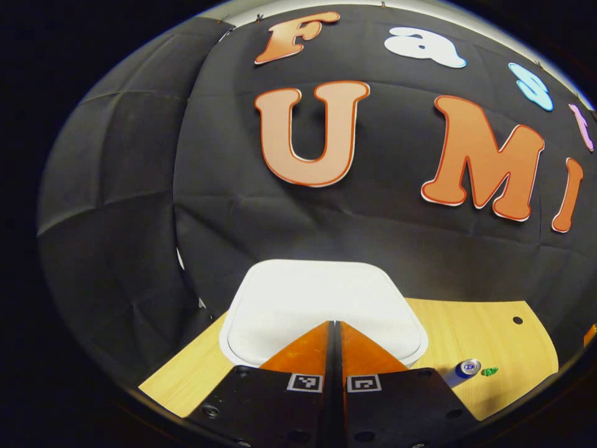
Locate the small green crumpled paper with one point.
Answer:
(489, 371)

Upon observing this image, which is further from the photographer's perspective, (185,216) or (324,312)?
(185,216)

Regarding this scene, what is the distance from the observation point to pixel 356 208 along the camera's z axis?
1.701 ft

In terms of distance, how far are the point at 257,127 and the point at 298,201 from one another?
29.4 cm

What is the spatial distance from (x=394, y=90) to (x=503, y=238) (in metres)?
0.589

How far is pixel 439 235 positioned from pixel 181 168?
887 mm

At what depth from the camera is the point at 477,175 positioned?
1.095ft

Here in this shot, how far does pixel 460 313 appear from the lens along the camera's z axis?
1.532 ft

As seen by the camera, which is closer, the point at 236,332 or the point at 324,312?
the point at 236,332

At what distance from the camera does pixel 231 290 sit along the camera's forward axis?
822 mm

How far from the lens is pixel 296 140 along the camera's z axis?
1.676 ft

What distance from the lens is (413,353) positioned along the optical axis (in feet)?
0.424

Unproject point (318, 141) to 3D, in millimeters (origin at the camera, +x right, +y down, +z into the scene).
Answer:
(45, -250, 490)

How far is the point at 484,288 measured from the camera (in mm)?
438

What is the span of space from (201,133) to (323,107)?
430 mm

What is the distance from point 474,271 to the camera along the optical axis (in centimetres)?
44.0

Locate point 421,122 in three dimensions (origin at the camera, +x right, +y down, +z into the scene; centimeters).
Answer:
(28.7, -28.8, 35.8)
